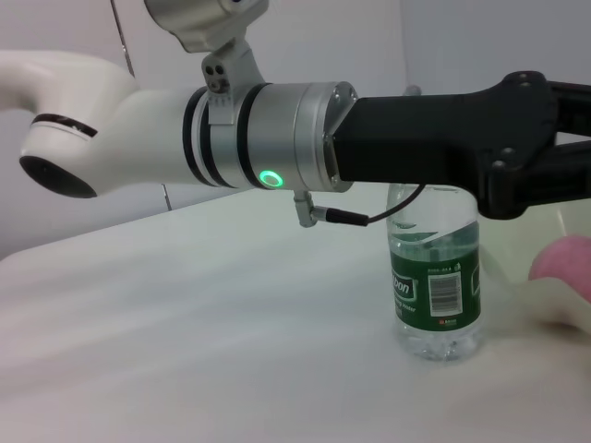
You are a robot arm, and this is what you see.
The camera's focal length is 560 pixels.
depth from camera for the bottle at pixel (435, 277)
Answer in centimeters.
36.8 cm
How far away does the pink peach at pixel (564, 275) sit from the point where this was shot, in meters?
0.384 m
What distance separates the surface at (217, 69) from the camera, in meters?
0.293 m
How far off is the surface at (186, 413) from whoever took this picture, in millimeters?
387 mm
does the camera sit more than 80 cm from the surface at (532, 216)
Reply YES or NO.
NO
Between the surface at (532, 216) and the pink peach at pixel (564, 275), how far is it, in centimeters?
13.3 cm
